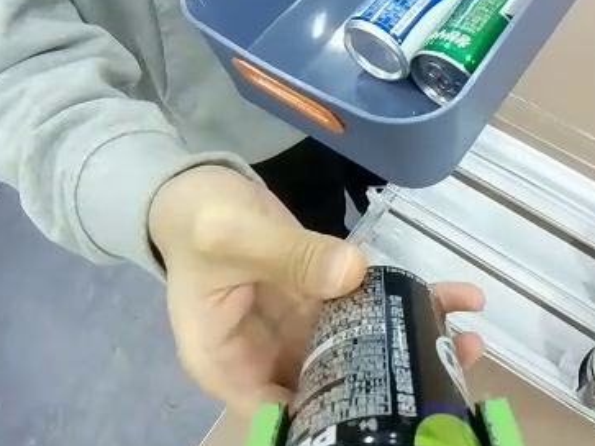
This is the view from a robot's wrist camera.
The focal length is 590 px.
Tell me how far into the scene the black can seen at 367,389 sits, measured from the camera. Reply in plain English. I'd say 12.6 centimeters.
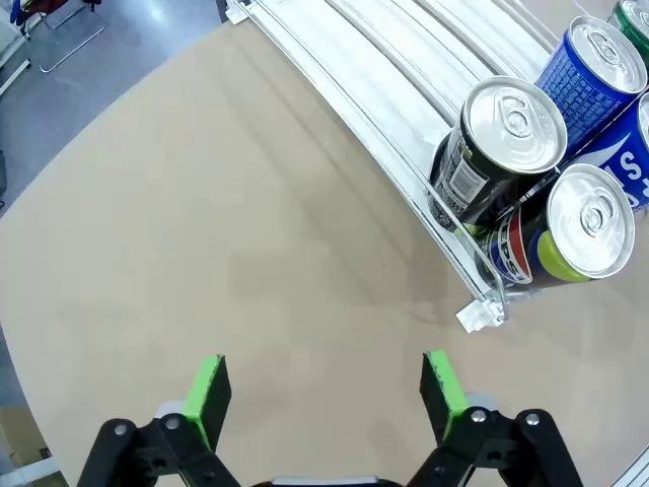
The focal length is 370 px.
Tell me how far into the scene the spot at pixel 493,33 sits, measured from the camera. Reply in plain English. I'd say 28.3 centimeters.
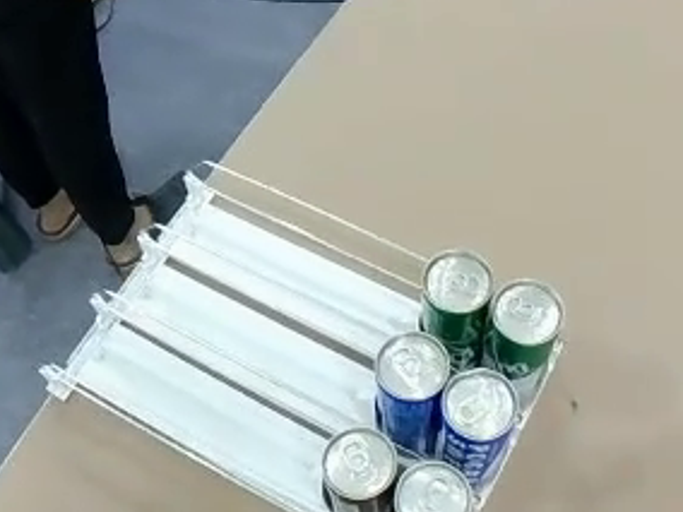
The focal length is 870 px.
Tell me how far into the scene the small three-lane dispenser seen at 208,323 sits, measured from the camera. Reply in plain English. I'd say 76.1 centimeters.
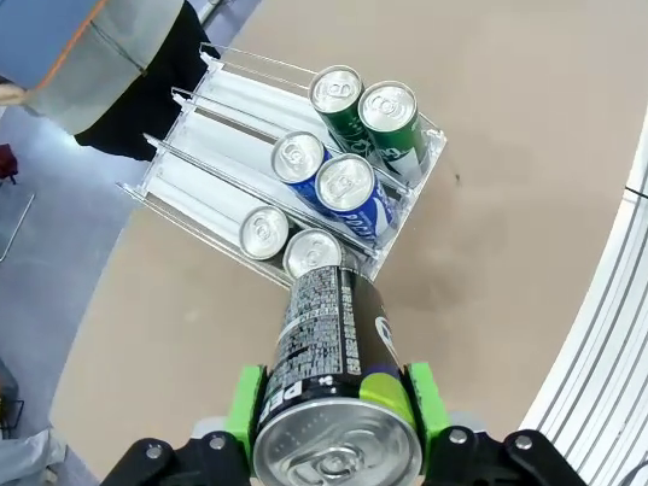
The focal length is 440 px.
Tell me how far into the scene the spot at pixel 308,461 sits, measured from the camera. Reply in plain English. I'd say 11.0 centimeters.
